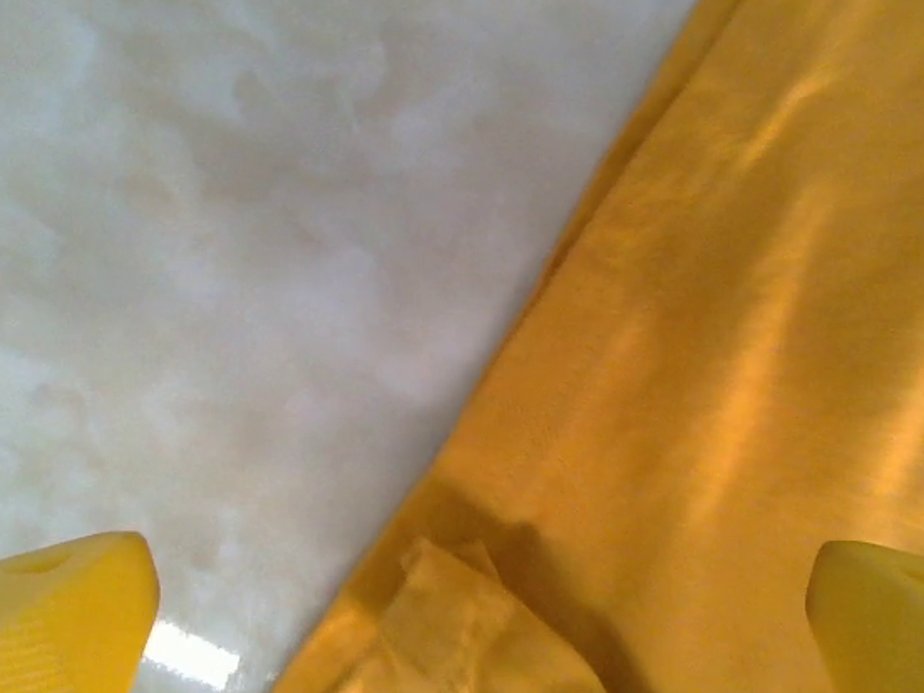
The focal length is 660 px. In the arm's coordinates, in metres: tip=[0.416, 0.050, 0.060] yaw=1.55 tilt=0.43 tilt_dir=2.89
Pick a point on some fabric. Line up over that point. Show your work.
Fabric: at (757, 367)
Going straight down, the gripper lands at: (457, 484)
Error right in the picture: about 0.065 m
Error up in the picture: about 0.025 m
Picture right, in the arm's axes = (cos(yaw), sin(yaw)) = (cos(1.55), sin(1.55)) = (0.021, 1.000)
Picture up, in the arm's axes = (-sin(yaw), cos(yaw)) = (-1.000, 0.021)
Move = error right * picture right + error up * picture up = 0.065 * (0.021, 1.000) + 0.025 * (-1.000, 0.021) = (-0.024, 0.066) m
Goal = tip + move = (0.416, 0.050) + (-0.024, 0.066) = (0.392, 0.116) m
Length of the move = sqrt((-0.024)^2 + 0.066^2) = 0.070 m
Lined up already (within 0.02 m)? 0.070 >= 0.02, so no
